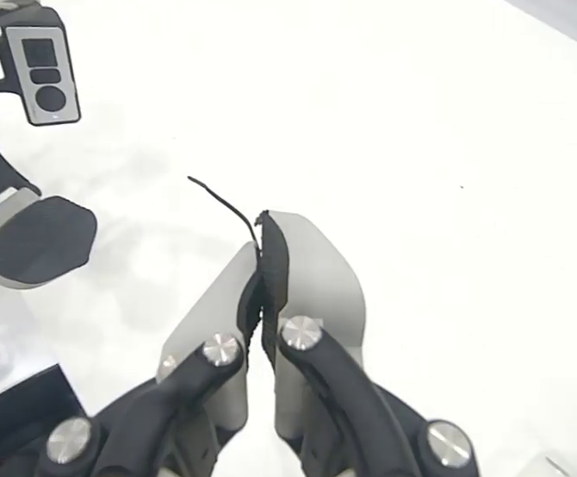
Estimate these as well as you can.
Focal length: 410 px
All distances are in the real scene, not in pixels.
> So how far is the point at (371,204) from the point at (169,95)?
0.24 m
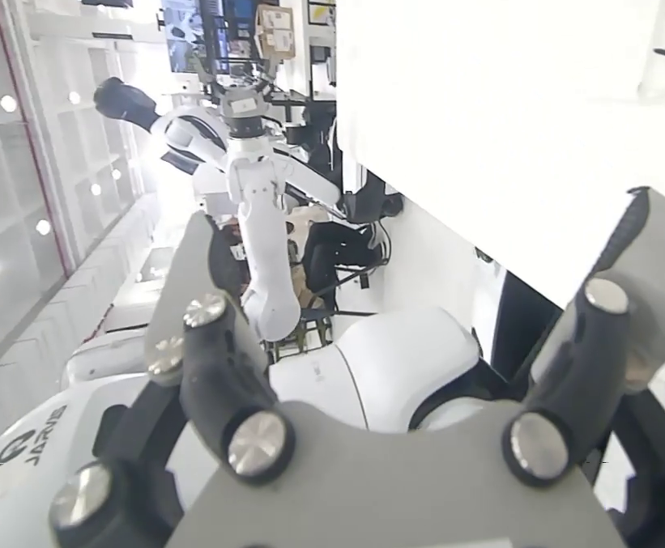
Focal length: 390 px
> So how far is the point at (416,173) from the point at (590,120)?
0.27 m
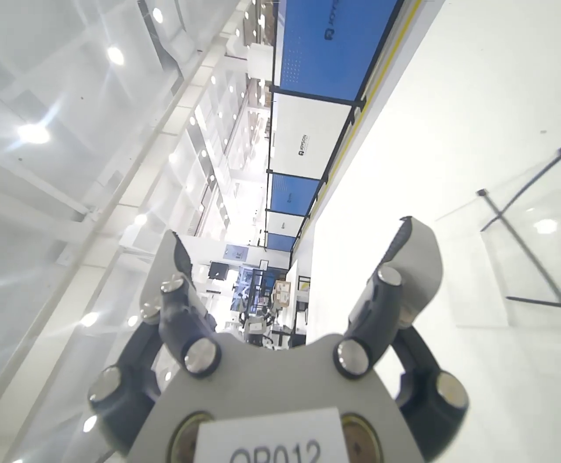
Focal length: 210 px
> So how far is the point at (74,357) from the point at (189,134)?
5.12 m
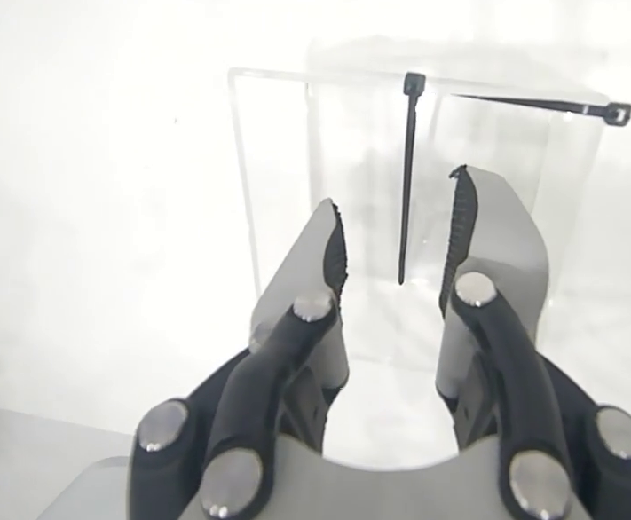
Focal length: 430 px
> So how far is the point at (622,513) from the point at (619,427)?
0.01 m
